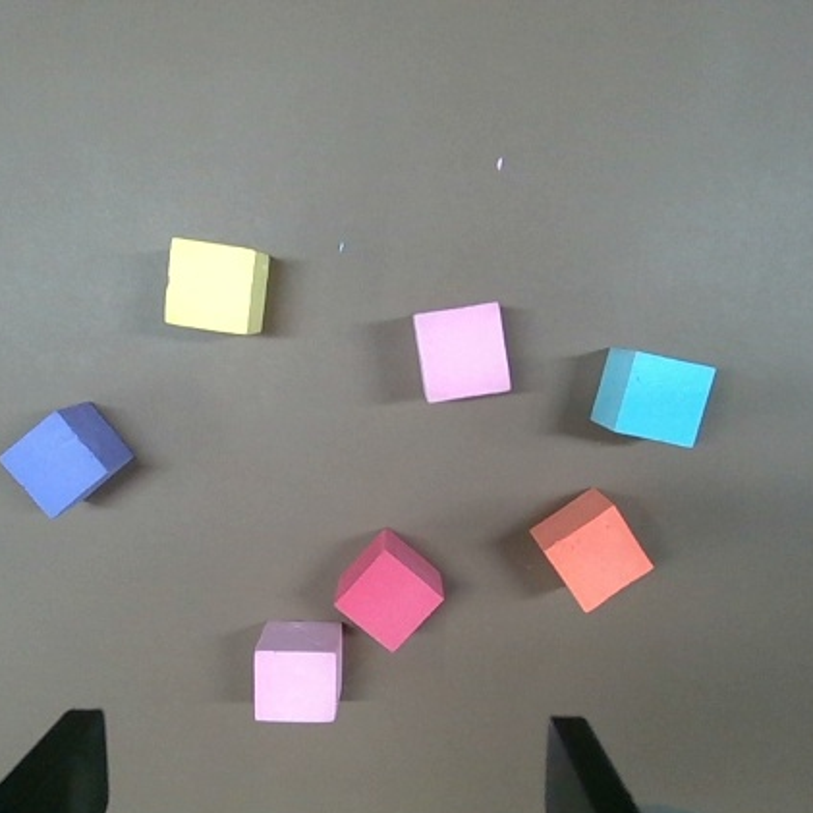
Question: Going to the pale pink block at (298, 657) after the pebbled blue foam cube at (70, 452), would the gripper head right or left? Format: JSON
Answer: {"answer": "right"}

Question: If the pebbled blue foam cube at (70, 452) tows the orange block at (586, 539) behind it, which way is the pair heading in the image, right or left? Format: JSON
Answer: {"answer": "left"}

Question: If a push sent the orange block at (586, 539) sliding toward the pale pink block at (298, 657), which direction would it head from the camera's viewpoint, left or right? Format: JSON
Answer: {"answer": "left"}

